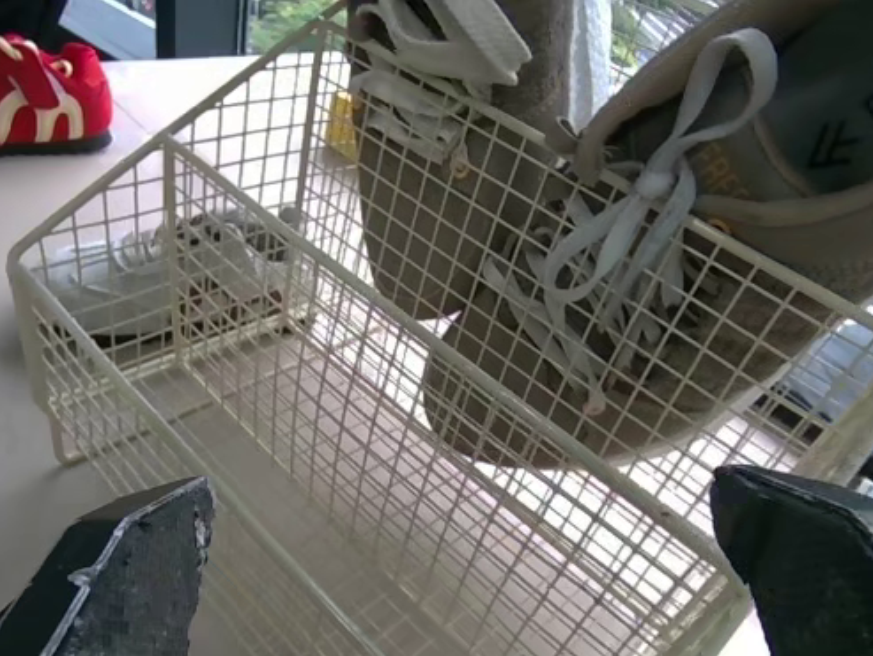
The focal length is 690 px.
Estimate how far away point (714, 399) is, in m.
0.239
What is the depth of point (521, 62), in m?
0.226
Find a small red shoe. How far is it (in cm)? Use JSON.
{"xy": [11, 98], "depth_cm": 47.3}
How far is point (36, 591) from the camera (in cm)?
6.7
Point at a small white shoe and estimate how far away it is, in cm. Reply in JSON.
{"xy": [114, 286], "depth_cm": 36.0}
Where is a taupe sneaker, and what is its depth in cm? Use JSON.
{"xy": [629, 334], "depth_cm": 24.1}
